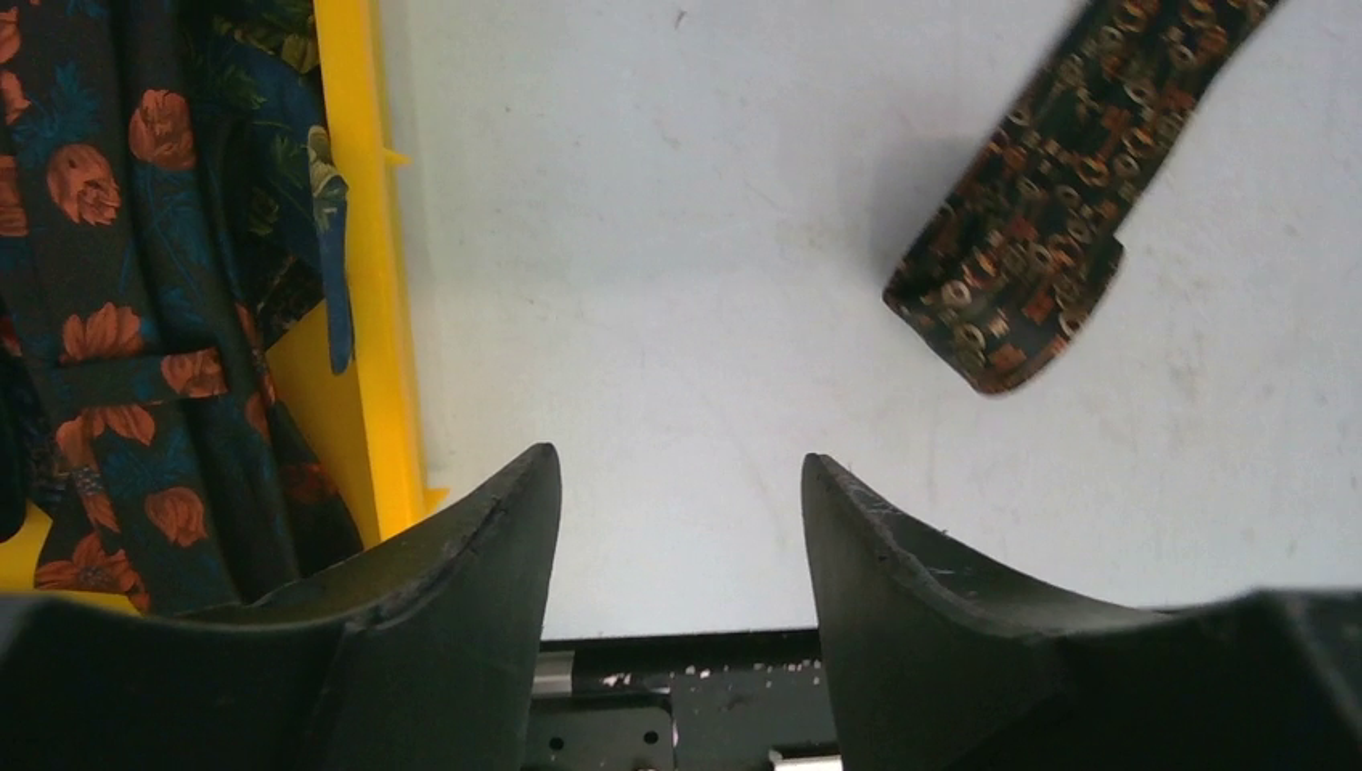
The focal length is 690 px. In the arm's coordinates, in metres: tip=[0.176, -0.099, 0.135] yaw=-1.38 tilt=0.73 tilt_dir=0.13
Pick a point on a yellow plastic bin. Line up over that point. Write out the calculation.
Yellow plastic bin: at (347, 440)
Going straight down, the gripper lands at: (661, 381)
Error right in the image ≈ -0.123 m
Error up in the image ≈ -0.022 m
Image right, in the arm's axes = (cos(yaw), sin(yaw)) = (cos(-1.38), sin(-1.38)) = (0.190, -0.982)
Image up, in the arm's axes = (-sin(yaw), cos(yaw)) = (0.982, 0.190)
Move = error right × image right + error up × image up = -0.123 × (0.190, -0.982) + (-0.022) × (0.982, 0.190) = (-0.045, 0.117) m
Goal = tip + move = (0.176, -0.099) + (-0.045, 0.117) = (0.131, 0.018) m
Distance to move = √((-0.045)² + 0.117²) = 0.125 m
Lined up before the move (within 0.02 m)? 0.125 ≥ 0.02, so no
